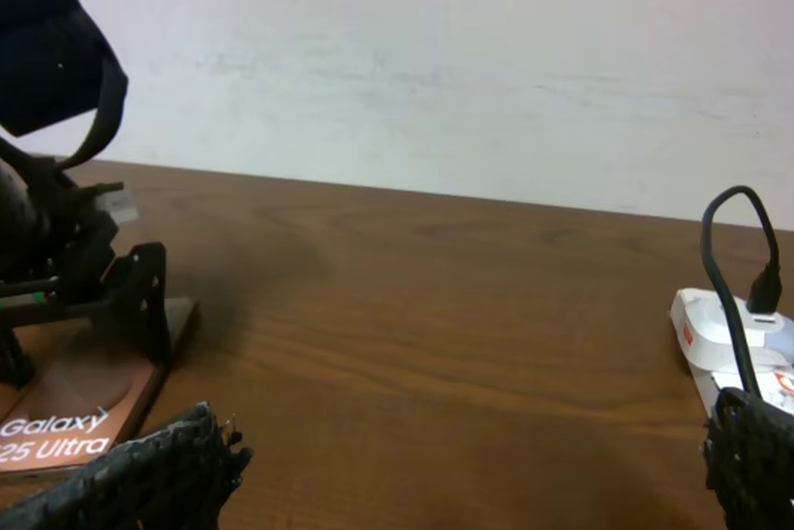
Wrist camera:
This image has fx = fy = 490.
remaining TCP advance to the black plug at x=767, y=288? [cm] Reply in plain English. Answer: 22 cm ahead.
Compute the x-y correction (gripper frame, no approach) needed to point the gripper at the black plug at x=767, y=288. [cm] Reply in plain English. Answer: Go 21 cm to the right and 8 cm down.
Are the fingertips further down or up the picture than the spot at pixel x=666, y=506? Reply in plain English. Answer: The fingertips are further up in the picture.
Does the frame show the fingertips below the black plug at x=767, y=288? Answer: Yes.
